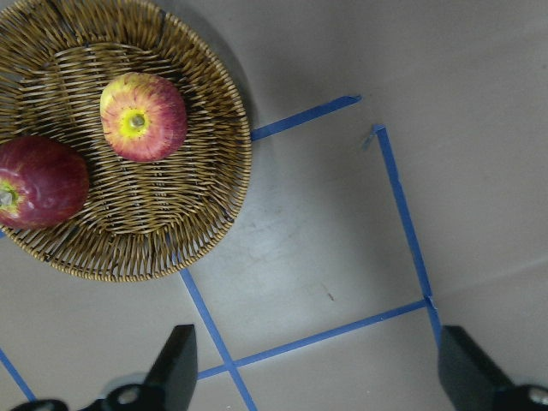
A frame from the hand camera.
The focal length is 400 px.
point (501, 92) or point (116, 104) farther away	Point (501, 92)
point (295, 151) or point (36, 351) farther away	Point (36, 351)
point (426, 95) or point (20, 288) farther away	Point (20, 288)
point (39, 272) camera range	427mm
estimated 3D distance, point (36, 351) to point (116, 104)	330mm
